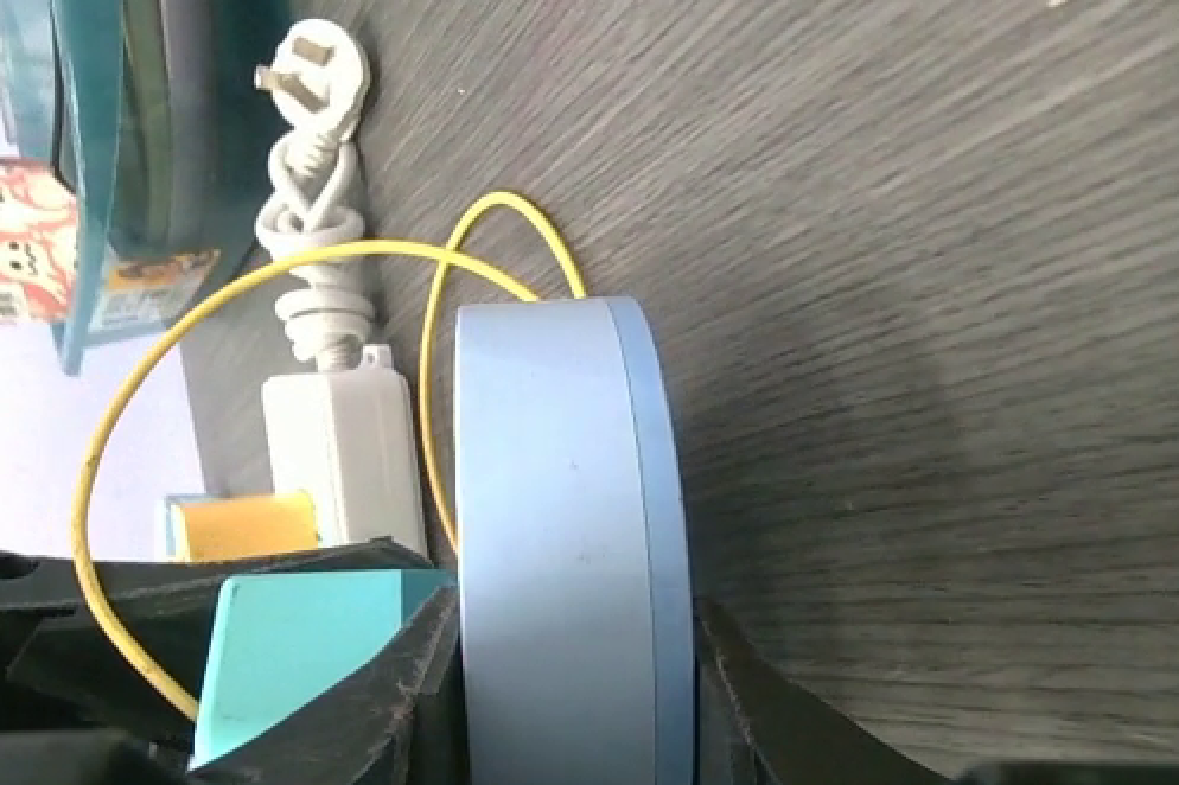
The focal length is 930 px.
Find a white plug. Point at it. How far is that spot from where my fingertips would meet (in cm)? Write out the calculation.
Where the fingertips would meet: pixel (588, 623), depth ≈ 14.9 cm
White plug: pixel (314, 79), depth ≈ 29.2 cm
Ahead = object depth − fingertip depth = 29.2 − 14.9 = 14.3 cm
Right of the fingertips ≈ -9.0 cm
Down from the fingertips ≈ -15.5 cm
Distance = √(ahead² + right² + down²) = √(14.3² + (-9.0)² + (-15.5)²) = 22.9 cm
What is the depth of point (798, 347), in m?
0.161
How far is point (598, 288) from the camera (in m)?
0.210
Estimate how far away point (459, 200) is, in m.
0.262
